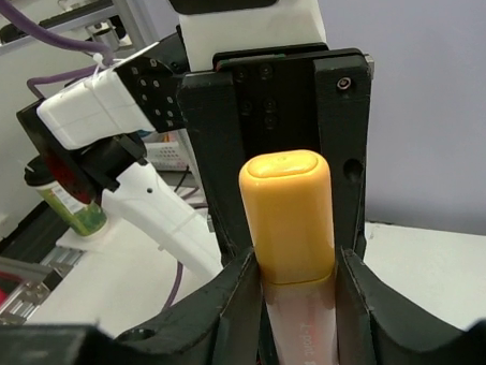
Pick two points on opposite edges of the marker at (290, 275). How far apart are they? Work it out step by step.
True size ≈ 2.1 cm
Endpoints: (261, 279), (335, 269)
Size in pixels = sqrt((335 - 261)^2 + (279 - 269)^2) = 75 px
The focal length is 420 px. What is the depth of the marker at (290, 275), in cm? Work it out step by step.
Distance from the camera = focal length * true size / size in pixels = 420 * 2.1 / 75 = 11.8 cm
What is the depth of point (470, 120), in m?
0.578
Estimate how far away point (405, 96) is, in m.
0.588
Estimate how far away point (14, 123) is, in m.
2.308
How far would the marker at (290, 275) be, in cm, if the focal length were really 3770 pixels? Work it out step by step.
Distance from the camera = focal length * true size / size in pixels = 3770 * 2.1 / 75 = 105.6 cm
